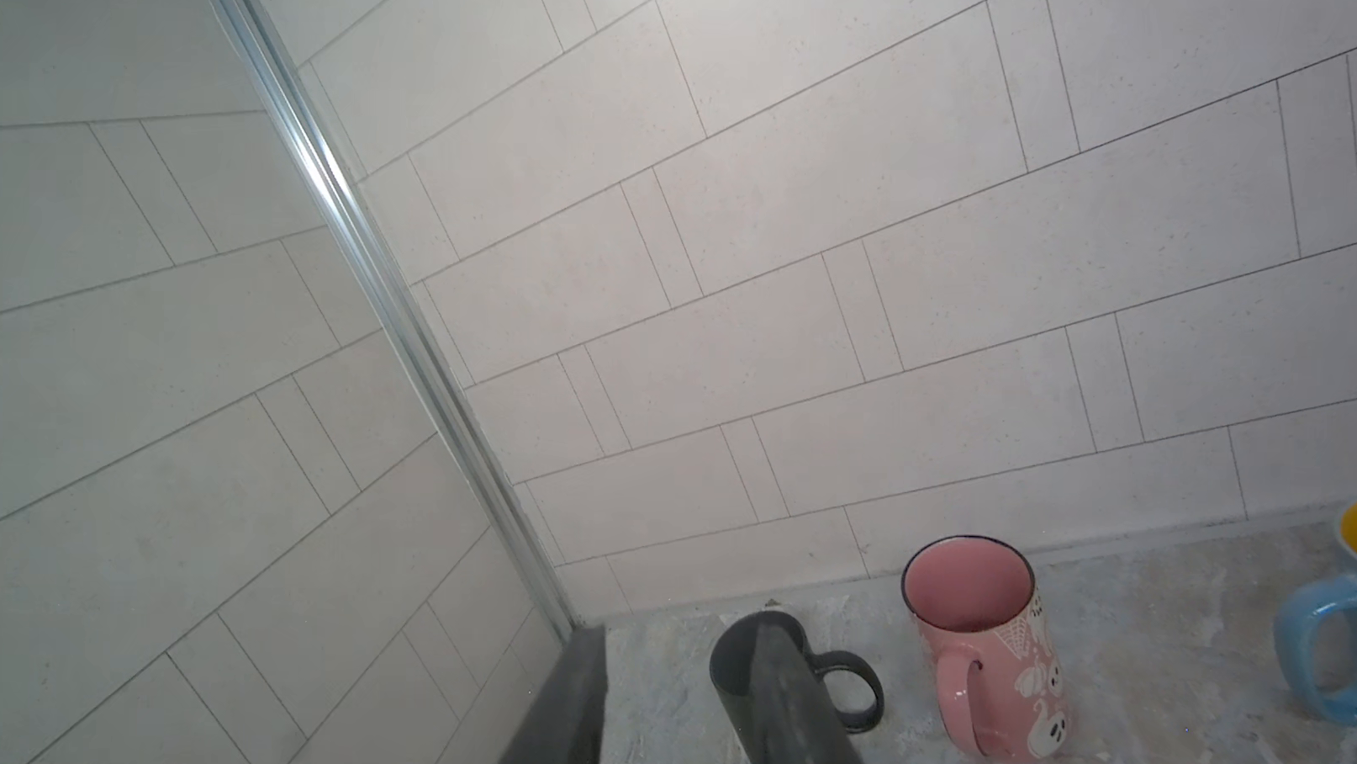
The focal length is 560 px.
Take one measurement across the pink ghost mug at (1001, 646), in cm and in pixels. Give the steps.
Actual size ≈ 7.9 cm
Edge pixels: (936, 667), (1048, 631)
Size in pixels = √((1048 − 936)² + (667 − 631)²) = 118 px
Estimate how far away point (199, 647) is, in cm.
41.0
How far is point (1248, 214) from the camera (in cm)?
43.2
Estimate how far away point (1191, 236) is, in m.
0.448
